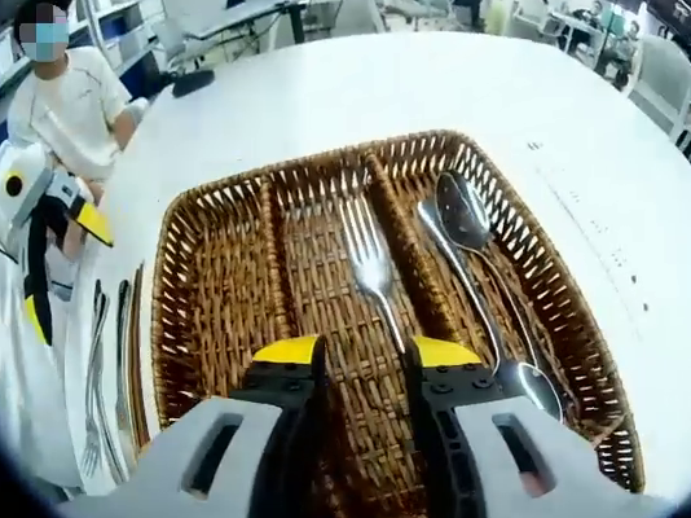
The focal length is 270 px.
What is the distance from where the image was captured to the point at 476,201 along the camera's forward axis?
0.184 meters

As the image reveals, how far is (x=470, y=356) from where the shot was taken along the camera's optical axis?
9.1cm

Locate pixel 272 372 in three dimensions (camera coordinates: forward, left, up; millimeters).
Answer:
(87, 25, -39)

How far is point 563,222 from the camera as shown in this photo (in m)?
0.195

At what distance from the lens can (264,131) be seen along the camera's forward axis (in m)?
0.299

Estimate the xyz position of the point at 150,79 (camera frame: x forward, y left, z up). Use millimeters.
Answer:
(2026, 2293, 1909)

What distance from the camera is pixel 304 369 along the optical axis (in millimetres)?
87

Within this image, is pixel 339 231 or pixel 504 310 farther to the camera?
pixel 339 231

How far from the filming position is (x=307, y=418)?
7.0 centimetres

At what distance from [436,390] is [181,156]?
374 mm

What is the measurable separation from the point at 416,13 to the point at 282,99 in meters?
2.398

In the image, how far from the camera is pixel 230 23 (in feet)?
1.312

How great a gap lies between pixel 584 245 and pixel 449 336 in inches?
6.98

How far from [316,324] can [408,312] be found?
5.9 cm

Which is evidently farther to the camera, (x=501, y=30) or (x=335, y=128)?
(x=501, y=30)

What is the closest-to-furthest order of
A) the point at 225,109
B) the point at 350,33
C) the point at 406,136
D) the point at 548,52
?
the point at 406,136, the point at 225,109, the point at 548,52, the point at 350,33

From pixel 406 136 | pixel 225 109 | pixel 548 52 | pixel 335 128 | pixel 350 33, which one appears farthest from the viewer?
pixel 350 33

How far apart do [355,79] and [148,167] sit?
1.100 ft

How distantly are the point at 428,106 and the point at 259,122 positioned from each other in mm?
220

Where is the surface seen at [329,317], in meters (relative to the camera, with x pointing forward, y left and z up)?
(0.177, 0.011, -0.039)

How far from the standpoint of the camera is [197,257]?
0.207 meters

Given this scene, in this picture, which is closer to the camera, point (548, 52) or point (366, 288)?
point (366, 288)

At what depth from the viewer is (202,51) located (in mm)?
2139
